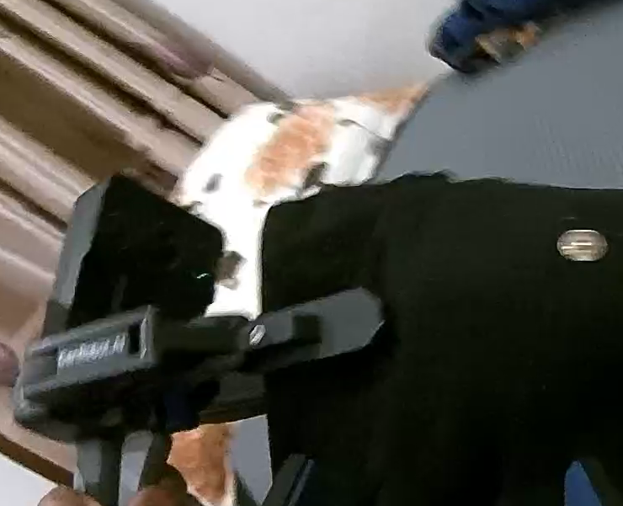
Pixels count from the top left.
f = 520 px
From the viewpoint of this photo, the spot at 280,192 is 73.8 cm away.
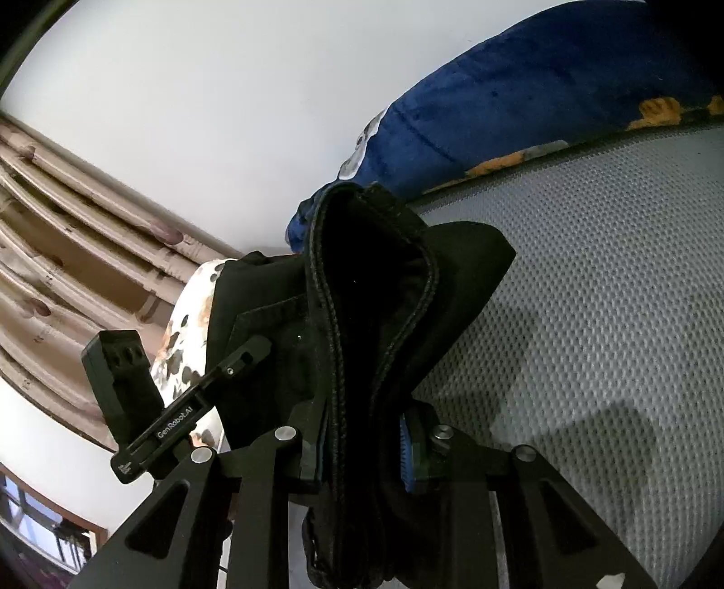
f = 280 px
From the viewpoint of this photo, the spot at 512,455 is 6.4 cm away.
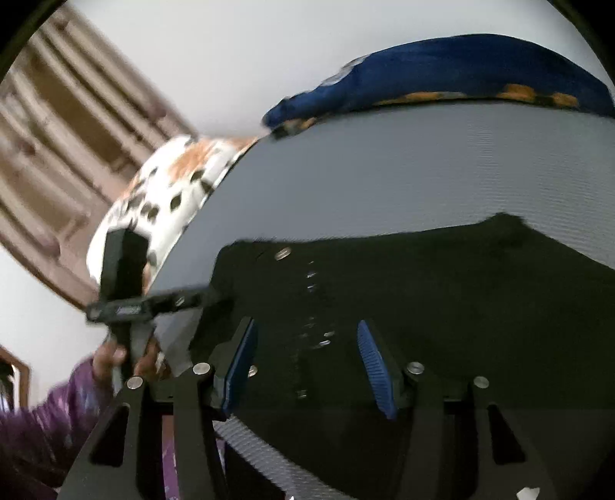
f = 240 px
From the viewpoint of this photo, the spot at 205,154 is 63.0 cm away.
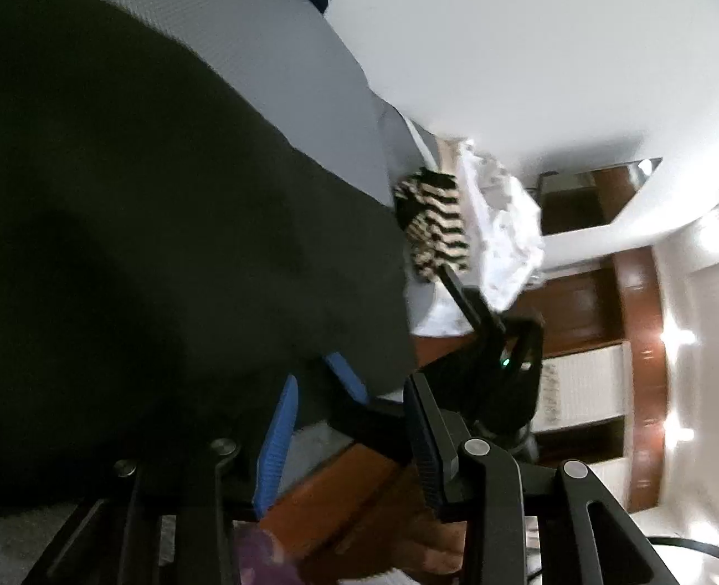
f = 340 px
From the viewpoint of this photo, the spot at 247,28 is 24.9 cm away.
